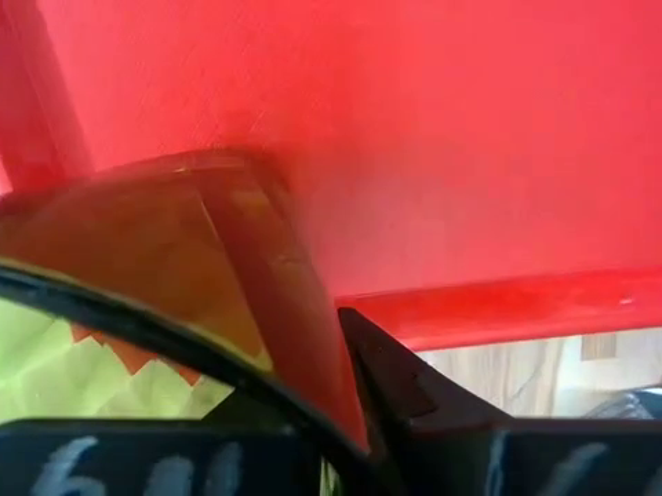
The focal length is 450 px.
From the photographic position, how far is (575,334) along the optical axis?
217mm

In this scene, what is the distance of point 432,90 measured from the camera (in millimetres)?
188

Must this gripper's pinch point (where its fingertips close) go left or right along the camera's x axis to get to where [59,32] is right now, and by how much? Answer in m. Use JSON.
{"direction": "left", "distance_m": 0.114}

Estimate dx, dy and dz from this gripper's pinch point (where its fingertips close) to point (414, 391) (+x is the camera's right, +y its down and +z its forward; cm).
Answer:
(1.1, 0.1, -4.4)

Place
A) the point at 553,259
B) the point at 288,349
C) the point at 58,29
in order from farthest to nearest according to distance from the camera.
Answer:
the point at 553,259, the point at 58,29, the point at 288,349

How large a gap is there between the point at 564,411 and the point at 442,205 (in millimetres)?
141

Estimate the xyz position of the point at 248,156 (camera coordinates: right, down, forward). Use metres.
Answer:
(-0.037, -0.041, 0.197)

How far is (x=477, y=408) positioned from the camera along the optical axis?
62mm

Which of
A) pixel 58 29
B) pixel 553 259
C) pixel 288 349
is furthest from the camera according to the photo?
pixel 553 259

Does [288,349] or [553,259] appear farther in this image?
[553,259]

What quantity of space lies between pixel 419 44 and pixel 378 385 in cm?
15.4

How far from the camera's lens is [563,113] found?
0.631 ft

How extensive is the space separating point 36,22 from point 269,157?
11.1 cm

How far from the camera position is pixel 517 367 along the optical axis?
0.24 meters

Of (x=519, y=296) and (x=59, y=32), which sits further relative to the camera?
(x=519, y=296)

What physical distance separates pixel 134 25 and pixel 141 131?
0.04m

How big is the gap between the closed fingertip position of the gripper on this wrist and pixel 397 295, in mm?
116

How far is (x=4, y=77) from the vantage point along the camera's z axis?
17.7cm

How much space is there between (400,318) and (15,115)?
0.643ft

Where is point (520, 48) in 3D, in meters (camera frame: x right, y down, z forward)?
(0.074, -0.079, 0.183)

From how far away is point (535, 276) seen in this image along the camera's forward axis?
0.22m

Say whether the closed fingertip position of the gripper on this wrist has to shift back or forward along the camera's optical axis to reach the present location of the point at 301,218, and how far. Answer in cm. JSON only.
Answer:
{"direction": "forward", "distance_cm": 9.8}

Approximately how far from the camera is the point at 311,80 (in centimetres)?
18.6

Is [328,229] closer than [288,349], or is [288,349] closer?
[288,349]

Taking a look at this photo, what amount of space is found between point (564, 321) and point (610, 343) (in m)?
0.04

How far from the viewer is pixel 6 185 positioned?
0.582 ft

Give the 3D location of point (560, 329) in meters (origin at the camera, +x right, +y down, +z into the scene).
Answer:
(0.105, 0.038, 0.214)
